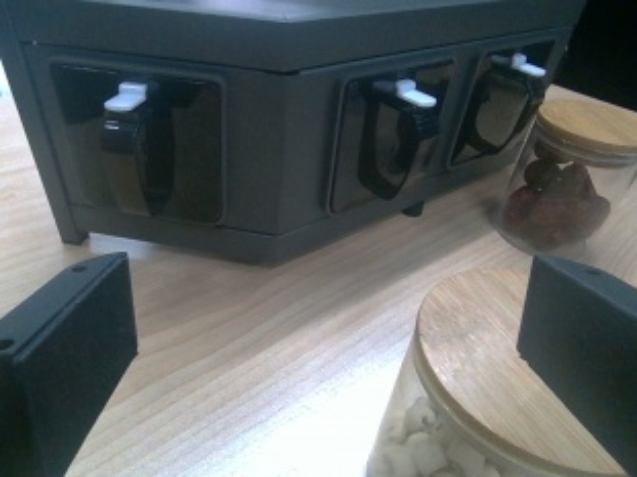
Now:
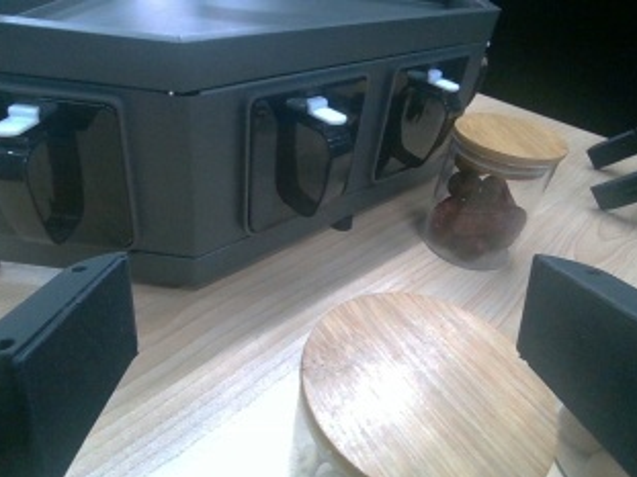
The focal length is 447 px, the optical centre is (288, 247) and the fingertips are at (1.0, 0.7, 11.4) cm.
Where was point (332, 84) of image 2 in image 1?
[421, 67]
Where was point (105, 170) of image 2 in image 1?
[201, 147]
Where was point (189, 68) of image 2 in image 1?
[290, 48]
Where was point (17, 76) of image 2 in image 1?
[130, 55]
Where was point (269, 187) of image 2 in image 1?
[352, 169]
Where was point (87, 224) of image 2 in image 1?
[177, 199]
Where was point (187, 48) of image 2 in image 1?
[290, 28]
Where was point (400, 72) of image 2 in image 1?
[485, 56]
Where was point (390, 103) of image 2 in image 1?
[472, 88]
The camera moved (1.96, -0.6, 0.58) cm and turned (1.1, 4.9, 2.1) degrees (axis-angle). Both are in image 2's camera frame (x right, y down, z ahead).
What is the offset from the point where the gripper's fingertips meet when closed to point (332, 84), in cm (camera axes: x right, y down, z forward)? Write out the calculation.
Match in image 1: (421, 67)
Lens distortion: small
With the camera's turn undone = (421, 67) rotated by (-1.1, -4.9, -2.1) degrees = (373, 77)
Shift in x = 373 − 332 = 41 px
Pixels from centre = 373 − 288 = 85 px
Depth = (focal length × move right − pixels from centre × move ahead) / shift = (447 × 1.96 − 85 × 0.58) / 41 = (876.12 − 49.3) / 41 = 826.82 / 41 = 20.2 cm
Right of the camera = (x − centre x) × depth / focal length = (332 − 288) × 20.2 / 447 = 2.0 cm
Down from the camera = (y − centre y) × depth / focal length = (84 − 247) × 20.2 / 447 = -7.4 cm
From the fingertips = (right, down, depth) − fingertips = (2.0, -7.4, 20.2) − (1.0, 0.7, 11.4) = (1.0, -8.1, 8.8) cm
Between the fingers? no
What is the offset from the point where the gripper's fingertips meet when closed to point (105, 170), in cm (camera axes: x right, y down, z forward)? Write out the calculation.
Match in image 1: (201, 147)
Lens distortion: small
With the camera's turn undone = (201, 147) rotated by (-1.1, -4.9, -2.1) degrees = (157, 158)
Shift in x = 157 − 105 = 52 px
Pixels from centre = 157 − 288 = -131 px
Depth = (focal length × move right − pixels from centre × move ahead) / shift = (447 × 1.96 − (-131) × 0.58) / 52 = (876.12 − (-75.98)) / 52 = 952.1 / 52 = 18.3 cm
Right of the camera = (x − centre x) × depth / focal length = (105 − 288) × 18.3 / 447 = -7.5 cm
Down from the camera = (y − centre y) × depth / focal length = (170 − 247) × 18.3 / 447 = -3.2 cm
From the fingertips = (right, down, depth) − fingertips = (-7.5, -3.2, 18.3) − (1.0, 0.7, 11.4) = (-8.5, -3.9, 6.9) cm
Between the fingers? no
